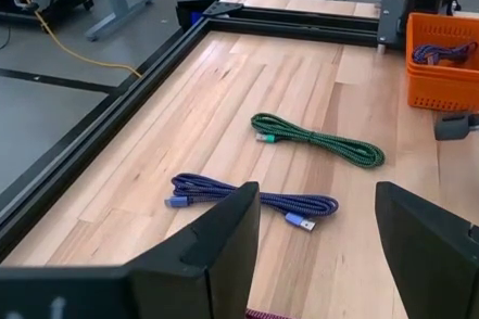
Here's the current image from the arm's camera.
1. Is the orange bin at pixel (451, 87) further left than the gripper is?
nope
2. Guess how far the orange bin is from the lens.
428mm
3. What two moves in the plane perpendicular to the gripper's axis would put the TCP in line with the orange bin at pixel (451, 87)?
right by 187mm and down by 31mm
